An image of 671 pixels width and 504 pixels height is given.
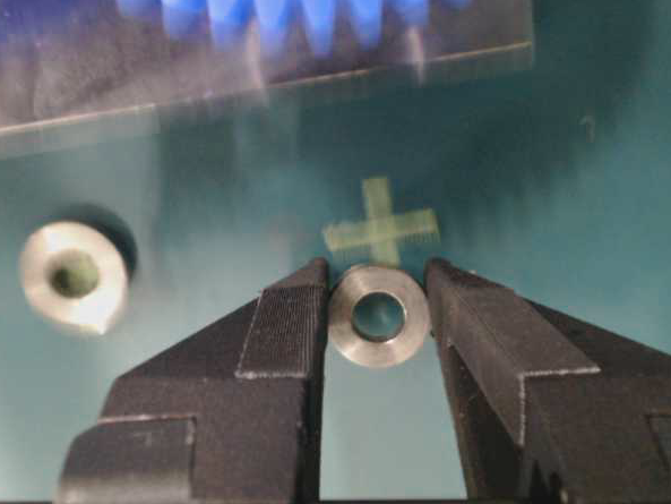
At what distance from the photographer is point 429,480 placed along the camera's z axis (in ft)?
0.666

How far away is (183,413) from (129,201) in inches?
4.15

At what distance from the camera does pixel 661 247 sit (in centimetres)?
18.3

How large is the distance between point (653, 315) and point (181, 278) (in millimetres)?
120

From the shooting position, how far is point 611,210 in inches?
7.08

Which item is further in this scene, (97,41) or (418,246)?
(418,246)

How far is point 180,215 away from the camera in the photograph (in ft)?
0.588

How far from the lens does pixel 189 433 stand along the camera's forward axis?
0.260 feet

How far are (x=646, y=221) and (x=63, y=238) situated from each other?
142 mm

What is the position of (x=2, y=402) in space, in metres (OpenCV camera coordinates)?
(-0.089, 0.040, 0.195)

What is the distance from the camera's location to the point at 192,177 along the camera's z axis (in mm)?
176

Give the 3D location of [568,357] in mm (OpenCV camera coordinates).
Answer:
(31, 14, 98)

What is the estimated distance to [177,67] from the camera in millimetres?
145

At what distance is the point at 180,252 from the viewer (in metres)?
0.182

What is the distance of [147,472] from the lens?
73 mm

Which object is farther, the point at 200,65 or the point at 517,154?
the point at 517,154

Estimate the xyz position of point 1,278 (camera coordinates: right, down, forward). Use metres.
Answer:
(-0.084, 0.007, 0.184)

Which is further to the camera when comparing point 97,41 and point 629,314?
point 629,314

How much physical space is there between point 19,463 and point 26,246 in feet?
0.213

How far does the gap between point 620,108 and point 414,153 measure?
4.9cm

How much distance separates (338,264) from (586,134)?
0.066m
